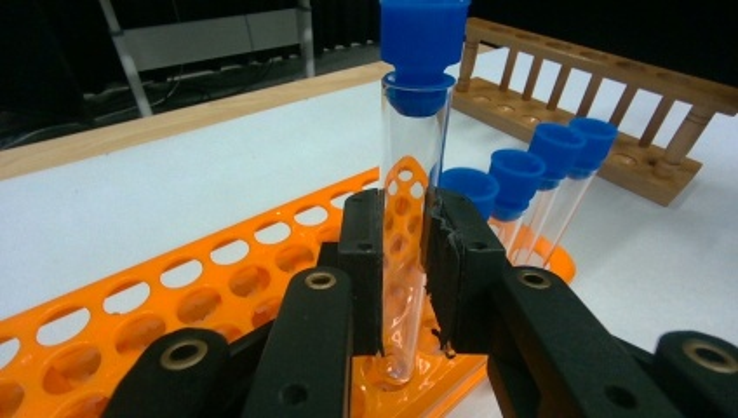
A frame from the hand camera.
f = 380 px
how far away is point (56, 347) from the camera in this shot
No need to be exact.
14 cm or so.

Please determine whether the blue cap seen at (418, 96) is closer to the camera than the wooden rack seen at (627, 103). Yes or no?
Yes

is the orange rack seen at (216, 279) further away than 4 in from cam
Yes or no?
Yes

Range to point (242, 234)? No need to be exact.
Around 19 cm.

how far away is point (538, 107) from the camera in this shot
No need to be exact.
The camera is 39 cm from point (538, 107).

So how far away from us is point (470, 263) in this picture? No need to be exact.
It's roughly 7 cm from the lens.

